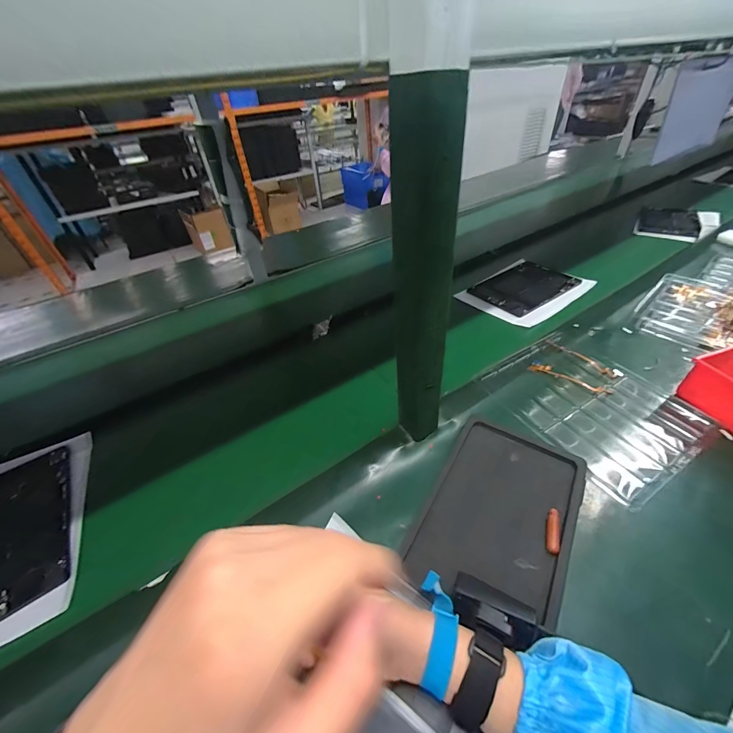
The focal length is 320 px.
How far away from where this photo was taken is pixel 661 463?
16.87 inches

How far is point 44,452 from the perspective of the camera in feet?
1.708

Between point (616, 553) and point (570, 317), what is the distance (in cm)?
45.9

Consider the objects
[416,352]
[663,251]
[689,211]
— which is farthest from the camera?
[689,211]

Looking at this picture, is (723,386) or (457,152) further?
(723,386)

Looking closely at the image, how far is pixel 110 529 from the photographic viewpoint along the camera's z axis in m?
0.416

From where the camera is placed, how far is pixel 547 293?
754 millimetres

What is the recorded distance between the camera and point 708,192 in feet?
3.861

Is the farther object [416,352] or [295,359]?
[295,359]

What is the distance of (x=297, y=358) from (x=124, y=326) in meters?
0.485

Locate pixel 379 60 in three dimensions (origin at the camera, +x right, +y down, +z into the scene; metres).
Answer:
(0.009, -0.211, 0.223)

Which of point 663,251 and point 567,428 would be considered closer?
point 567,428

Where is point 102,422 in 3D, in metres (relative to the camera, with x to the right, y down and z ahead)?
(-0.469, 0.099, 0.574)

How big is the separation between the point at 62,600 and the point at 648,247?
1.359 meters

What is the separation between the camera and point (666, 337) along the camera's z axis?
61.3cm

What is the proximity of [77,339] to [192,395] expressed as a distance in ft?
1.445

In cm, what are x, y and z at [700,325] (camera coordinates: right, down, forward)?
(64.2, -7.9, 62.0)

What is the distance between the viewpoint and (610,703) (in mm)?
217

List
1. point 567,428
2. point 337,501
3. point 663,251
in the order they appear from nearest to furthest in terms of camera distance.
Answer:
point 337,501 < point 567,428 < point 663,251

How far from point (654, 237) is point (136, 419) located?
4.527 ft

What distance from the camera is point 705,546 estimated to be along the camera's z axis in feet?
1.183

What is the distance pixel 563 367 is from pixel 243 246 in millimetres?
799

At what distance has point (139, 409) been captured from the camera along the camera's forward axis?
0.606 meters
